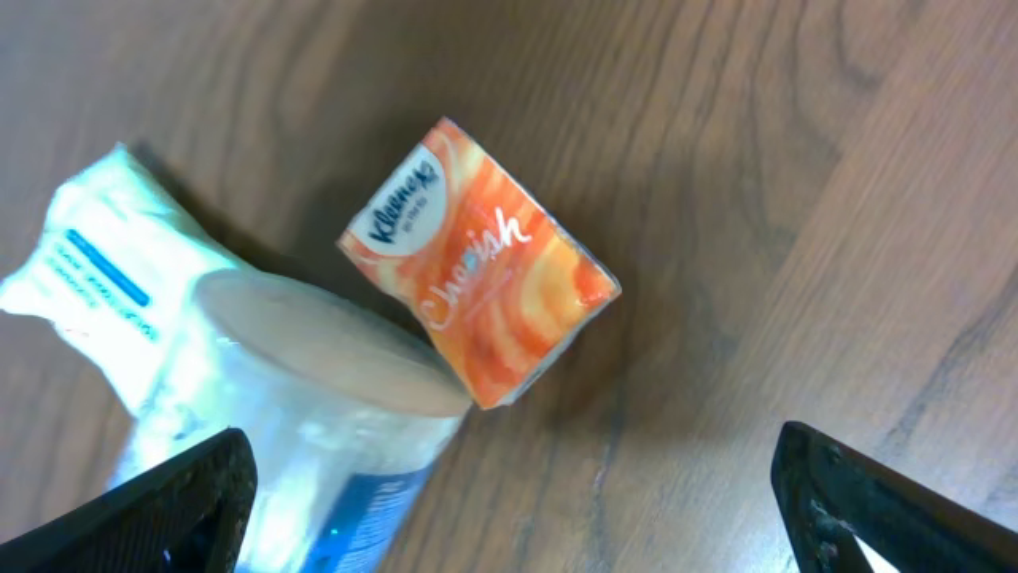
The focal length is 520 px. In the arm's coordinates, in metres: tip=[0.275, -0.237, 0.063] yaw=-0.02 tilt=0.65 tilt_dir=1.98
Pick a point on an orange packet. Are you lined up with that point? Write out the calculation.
Orange packet: at (454, 241)
Going straight down, the gripper lands at: (573, 428)
Gap right in the image: about -0.028 m
Gap up in the image: about 0.055 m
Image right, in the arm's axes = (cos(yaw), sin(yaw)) = (cos(-0.02), sin(-0.02)) = (1.000, -0.020)
Image up, in the arm's axes = (-sin(yaw), cos(yaw)) = (0.020, 1.000)
Move = gap right * image right + gap up * image up = -0.028 * (1.000, -0.020) + 0.055 * (0.020, 1.000) = (-0.027, 0.056) m
New position = tip + move = (0.275, -0.237) + (-0.027, 0.056) = (0.248, -0.181) m
Length of the move = sqrt((-0.027)^2 + 0.056^2) = 0.062 m
Lined up (within 0.02 m)? 0.062 >= 0.02, so no
